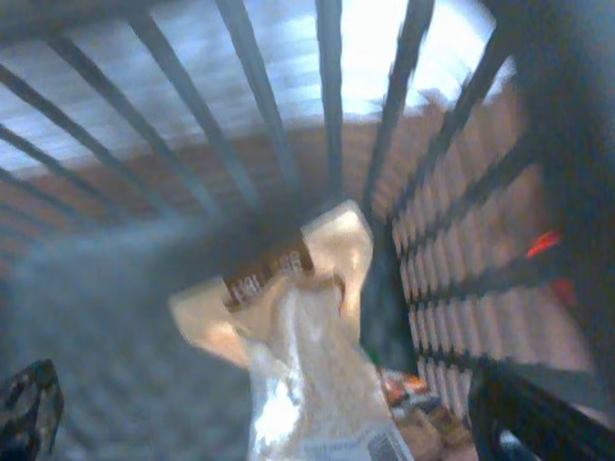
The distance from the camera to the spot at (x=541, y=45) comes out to 13 cm.
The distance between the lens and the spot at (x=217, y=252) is 37 cm.
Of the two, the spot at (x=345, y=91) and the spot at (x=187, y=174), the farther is the spot at (x=187, y=174).
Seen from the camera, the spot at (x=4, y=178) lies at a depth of 26 cm.
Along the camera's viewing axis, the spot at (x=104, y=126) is 22 cm out.
